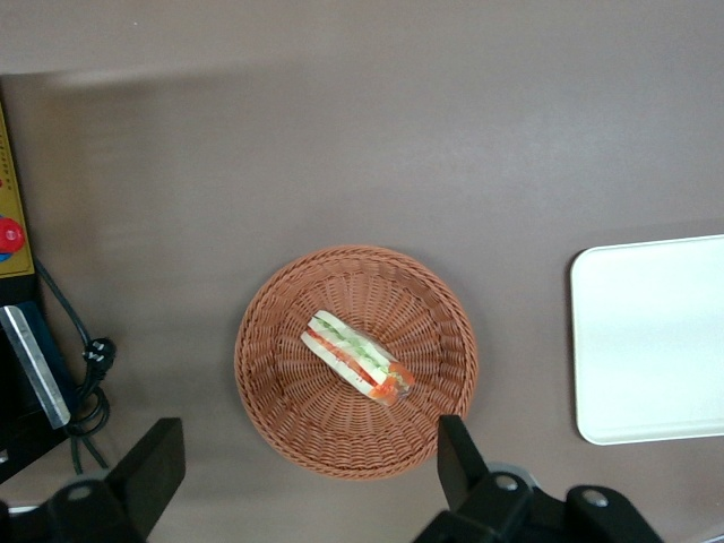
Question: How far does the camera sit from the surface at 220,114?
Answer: 21.7 in or so.

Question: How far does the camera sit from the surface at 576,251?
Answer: 22.1 in or so.

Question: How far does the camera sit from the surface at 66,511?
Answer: 3.8 in or so.

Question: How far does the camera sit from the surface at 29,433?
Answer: 21.3 in or so.

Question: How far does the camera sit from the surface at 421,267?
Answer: 20.3 in or so.

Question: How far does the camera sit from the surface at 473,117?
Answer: 21.4 in or so.

